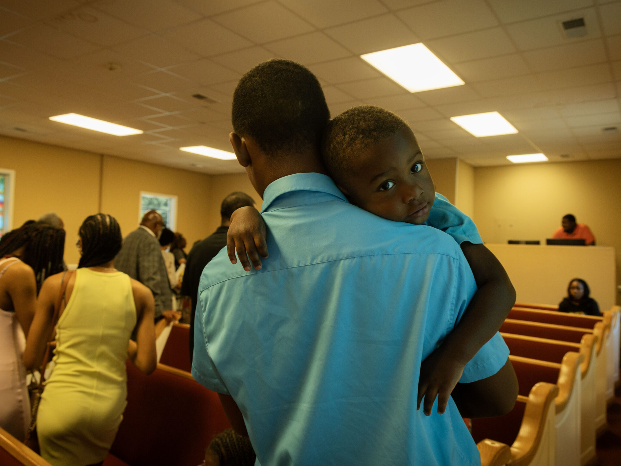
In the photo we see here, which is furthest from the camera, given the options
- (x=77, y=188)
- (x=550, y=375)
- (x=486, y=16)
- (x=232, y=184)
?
(x=232, y=184)

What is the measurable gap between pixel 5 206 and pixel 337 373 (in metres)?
9.49

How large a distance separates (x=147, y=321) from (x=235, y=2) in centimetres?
257

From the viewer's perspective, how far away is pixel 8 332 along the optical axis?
2.00 meters

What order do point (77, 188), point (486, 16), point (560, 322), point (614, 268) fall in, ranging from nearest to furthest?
point (486, 16) → point (560, 322) → point (614, 268) → point (77, 188)

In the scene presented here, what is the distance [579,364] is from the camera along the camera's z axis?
99.8 inches

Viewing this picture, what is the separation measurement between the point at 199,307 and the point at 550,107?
6.37 m

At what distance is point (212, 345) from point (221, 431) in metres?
1.31

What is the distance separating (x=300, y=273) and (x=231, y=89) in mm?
5196

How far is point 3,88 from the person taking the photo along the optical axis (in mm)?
5600

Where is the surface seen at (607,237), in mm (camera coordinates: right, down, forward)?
(5864, 93, 9680)

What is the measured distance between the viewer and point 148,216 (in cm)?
449

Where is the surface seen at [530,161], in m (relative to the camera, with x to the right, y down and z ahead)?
(4.53, -1.49, 10.01)

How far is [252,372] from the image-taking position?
0.73 m

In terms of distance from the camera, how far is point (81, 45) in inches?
169

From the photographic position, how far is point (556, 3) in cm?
347

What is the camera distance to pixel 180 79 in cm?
518

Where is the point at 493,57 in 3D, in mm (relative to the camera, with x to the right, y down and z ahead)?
(1702, -1636, 4504)

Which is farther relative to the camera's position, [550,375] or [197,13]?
[197,13]

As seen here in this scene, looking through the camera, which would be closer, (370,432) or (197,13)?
(370,432)

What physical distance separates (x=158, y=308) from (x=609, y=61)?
479 centimetres

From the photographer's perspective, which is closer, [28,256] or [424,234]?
[424,234]

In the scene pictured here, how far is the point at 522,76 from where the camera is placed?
5.00 meters
